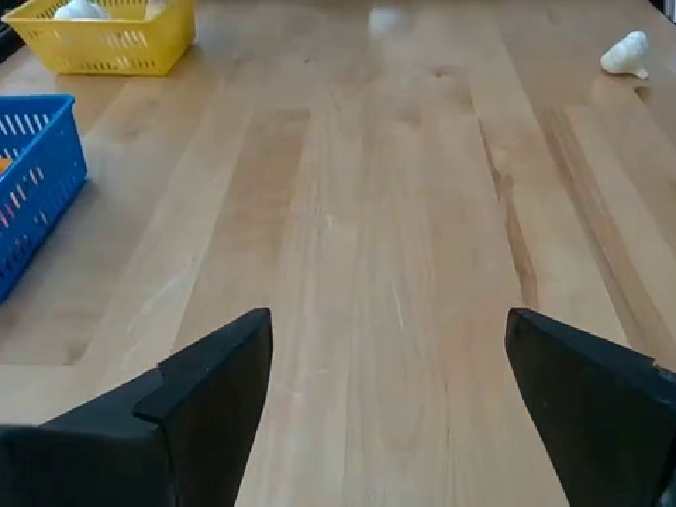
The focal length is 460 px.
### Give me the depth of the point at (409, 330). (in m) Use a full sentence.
The point at (409, 330) appears at a camera distance of 0.238 metres.

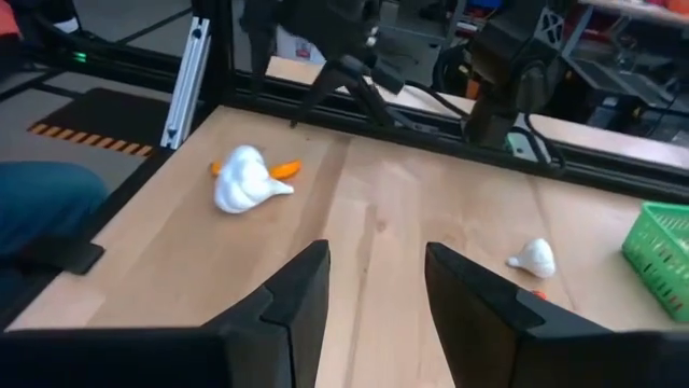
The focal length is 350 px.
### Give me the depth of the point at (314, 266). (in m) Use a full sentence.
The point at (314, 266) appears at a camera distance of 0.086 metres.

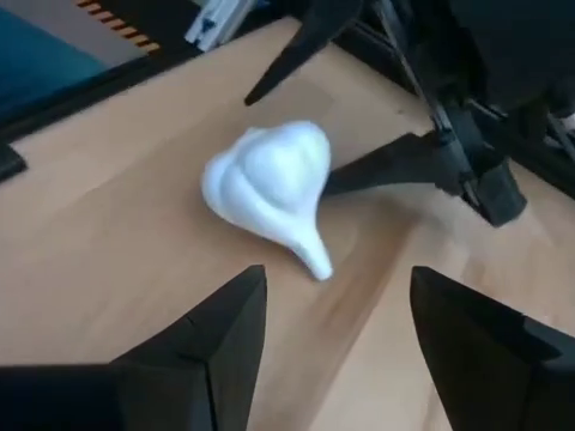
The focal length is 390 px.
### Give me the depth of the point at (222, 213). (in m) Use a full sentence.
The point at (222, 213) appears at a camera distance of 0.167 metres.

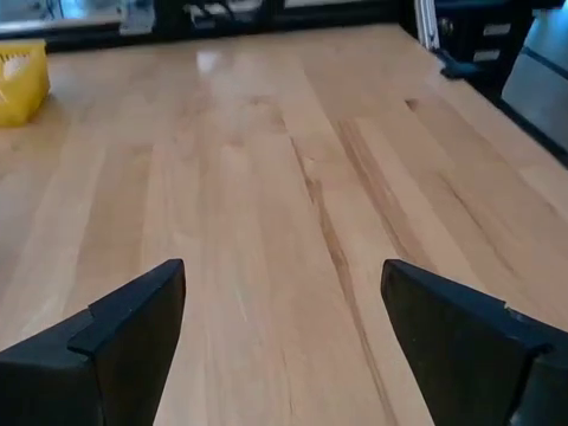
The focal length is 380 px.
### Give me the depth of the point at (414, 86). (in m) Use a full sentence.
The point at (414, 86) appears at a camera distance of 0.478 metres.

